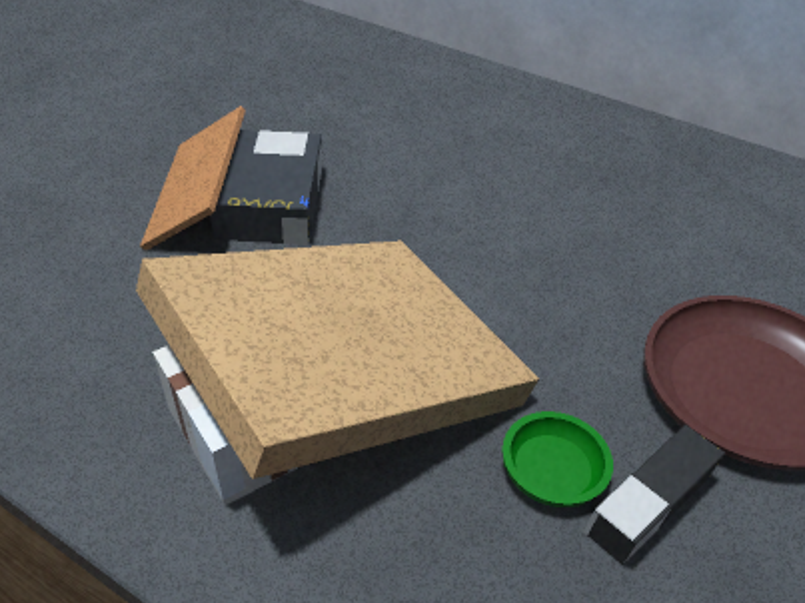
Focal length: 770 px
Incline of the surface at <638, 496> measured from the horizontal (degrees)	0
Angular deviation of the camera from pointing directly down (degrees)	44
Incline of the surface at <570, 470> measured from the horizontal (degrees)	0
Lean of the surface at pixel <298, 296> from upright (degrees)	69
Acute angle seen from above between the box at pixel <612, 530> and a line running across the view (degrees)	44
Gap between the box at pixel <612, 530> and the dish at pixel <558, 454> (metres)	0.006
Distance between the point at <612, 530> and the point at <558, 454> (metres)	0.062
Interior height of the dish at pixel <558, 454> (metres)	0.011
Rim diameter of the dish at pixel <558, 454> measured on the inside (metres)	0.053
